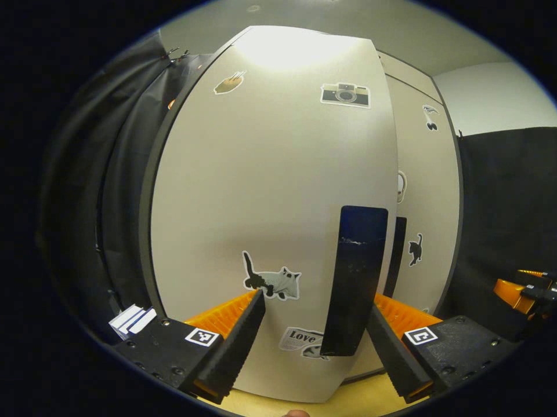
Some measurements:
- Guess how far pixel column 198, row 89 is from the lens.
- Approx. 16.8cm
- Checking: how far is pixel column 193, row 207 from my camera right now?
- Approx. 15.2cm
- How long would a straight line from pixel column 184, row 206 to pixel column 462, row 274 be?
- Approx. 42.3cm
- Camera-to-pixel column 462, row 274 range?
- Approx. 18.1cm
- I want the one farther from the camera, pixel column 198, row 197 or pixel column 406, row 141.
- Pixel column 406, row 141
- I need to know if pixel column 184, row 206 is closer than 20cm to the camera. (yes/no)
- Yes
